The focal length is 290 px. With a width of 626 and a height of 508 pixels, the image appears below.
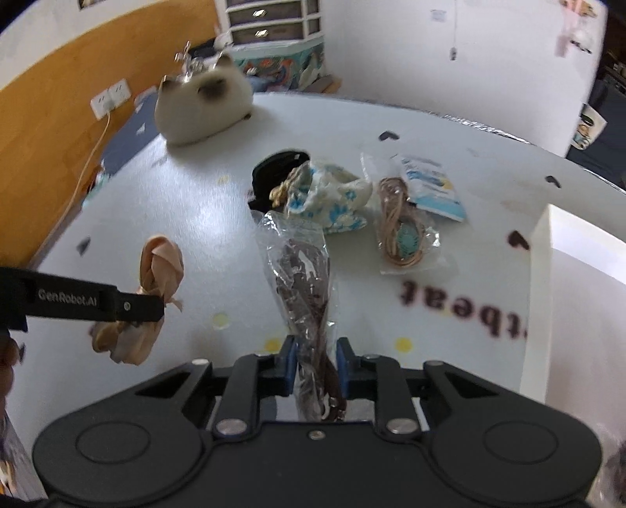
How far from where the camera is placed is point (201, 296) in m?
0.24

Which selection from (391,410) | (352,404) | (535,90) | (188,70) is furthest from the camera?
(535,90)

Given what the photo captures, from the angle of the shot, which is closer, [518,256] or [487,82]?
[518,256]

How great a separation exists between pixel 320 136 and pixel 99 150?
2.922 ft

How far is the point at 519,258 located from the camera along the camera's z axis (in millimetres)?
241

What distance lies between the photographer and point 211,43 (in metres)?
0.95

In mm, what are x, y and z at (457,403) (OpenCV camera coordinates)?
(34, 33, 62)

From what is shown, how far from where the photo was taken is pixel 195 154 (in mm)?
387

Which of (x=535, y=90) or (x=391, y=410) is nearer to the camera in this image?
(x=391, y=410)

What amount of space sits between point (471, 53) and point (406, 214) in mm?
1062

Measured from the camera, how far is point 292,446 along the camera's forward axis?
0.166ft

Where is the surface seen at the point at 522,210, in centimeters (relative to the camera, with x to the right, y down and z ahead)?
(23.9, -7.2, 27.6)

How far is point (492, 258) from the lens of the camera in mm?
243

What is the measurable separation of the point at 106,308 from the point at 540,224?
344 mm

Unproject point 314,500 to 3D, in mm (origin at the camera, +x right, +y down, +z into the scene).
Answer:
(-1, 37, 37)

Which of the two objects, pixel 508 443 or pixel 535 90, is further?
pixel 535 90

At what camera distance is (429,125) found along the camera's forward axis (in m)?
0.38

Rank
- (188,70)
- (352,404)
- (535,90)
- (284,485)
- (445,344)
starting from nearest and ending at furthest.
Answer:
(284,485), (352,404), (445,344), (188,70), (535,90)

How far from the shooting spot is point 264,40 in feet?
2.73

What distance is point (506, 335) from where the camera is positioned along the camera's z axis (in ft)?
0.66

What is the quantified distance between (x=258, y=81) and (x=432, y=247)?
2.898ft

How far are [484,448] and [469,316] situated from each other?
192mm

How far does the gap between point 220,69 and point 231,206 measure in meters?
0.26
